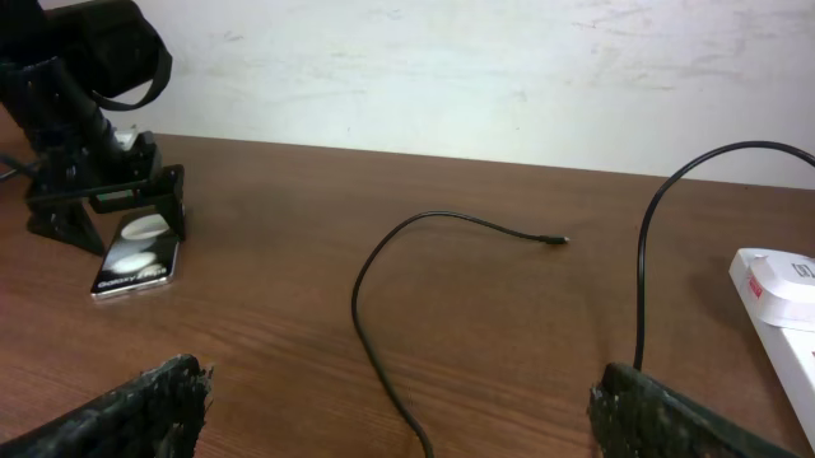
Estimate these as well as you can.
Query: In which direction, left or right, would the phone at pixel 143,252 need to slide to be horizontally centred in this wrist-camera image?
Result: right
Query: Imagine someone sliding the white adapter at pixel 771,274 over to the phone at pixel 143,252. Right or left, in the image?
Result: left
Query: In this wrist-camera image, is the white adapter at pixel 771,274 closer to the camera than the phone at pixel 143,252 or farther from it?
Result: closer
